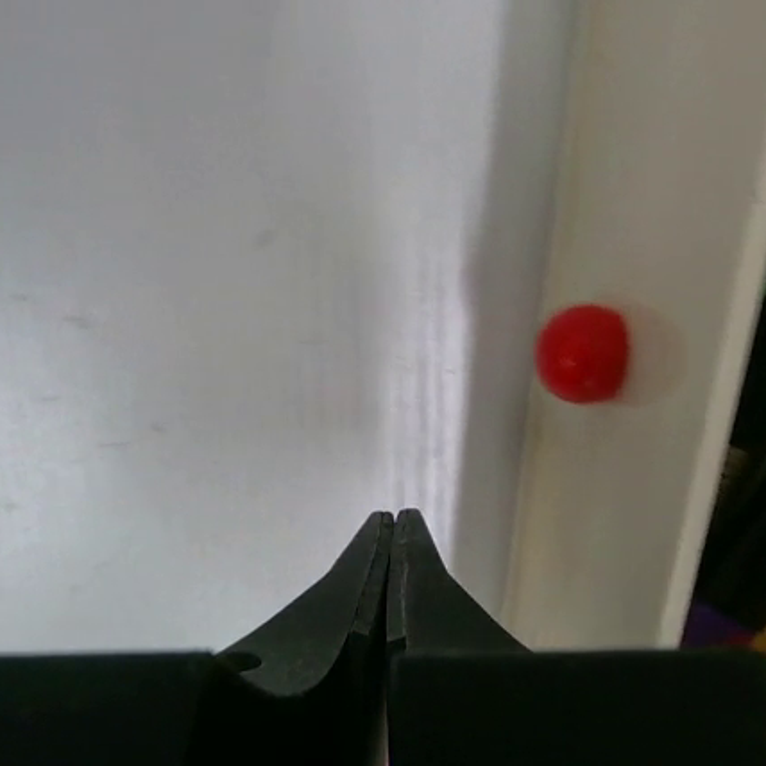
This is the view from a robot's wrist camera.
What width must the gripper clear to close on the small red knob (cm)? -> 1.7 centimetres
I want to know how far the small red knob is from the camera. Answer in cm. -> 12.8 centimetres
